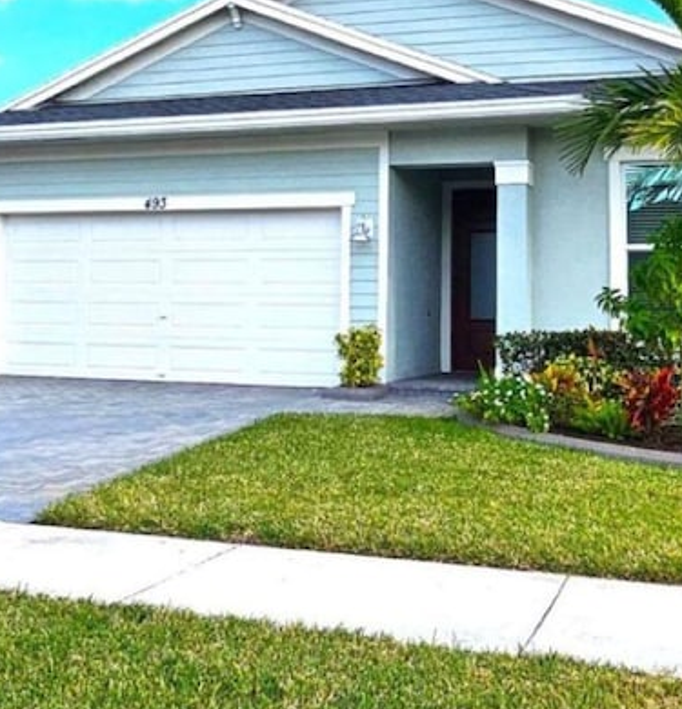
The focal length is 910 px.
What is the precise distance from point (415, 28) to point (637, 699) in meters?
13.3

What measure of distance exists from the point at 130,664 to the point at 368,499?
2901 mm

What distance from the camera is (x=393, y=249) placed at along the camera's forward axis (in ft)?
40.0

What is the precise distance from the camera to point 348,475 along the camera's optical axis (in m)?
7.01

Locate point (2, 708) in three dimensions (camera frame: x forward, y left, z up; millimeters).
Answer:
(3166, 1156, -1209)

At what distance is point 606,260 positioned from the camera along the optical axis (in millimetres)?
11572

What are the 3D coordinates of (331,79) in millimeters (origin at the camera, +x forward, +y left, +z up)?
(13871, 136, 4205)

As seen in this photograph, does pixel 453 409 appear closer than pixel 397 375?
Yes

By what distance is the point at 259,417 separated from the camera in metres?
9.90

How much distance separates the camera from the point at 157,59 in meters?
14.8

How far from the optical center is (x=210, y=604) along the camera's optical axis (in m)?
4.37

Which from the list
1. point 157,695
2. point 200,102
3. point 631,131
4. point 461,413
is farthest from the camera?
point 200,102

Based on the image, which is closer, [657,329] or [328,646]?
[328,646]

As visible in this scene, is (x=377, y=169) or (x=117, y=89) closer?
(x=377, y=169)

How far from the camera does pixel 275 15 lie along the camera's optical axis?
13984 mm

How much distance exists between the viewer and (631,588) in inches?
182

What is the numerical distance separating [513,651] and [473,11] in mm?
12639

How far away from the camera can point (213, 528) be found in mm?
5692

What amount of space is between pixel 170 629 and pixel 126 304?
972 centimetres

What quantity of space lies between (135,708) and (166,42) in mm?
13241

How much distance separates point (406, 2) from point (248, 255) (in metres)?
5.45

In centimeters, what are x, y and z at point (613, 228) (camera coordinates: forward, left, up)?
(1150, -346, 160)

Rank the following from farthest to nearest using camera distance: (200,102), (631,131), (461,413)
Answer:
(200,102)
(461,413)
(631,131)
